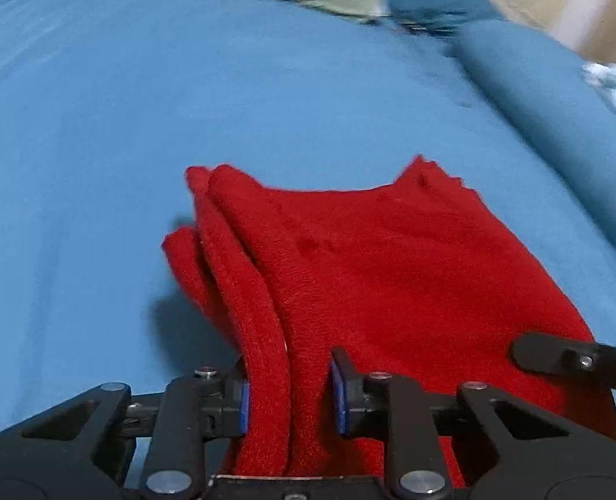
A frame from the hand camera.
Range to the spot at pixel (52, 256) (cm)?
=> About 23.0 cm.
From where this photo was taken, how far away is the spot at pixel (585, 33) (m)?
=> About 1.178 m.
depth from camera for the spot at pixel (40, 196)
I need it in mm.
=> About 256 mm.
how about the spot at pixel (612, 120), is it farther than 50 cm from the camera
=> Yes.
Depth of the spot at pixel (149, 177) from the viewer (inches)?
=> About 12.3 in.
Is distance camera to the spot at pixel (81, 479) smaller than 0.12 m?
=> Yes.
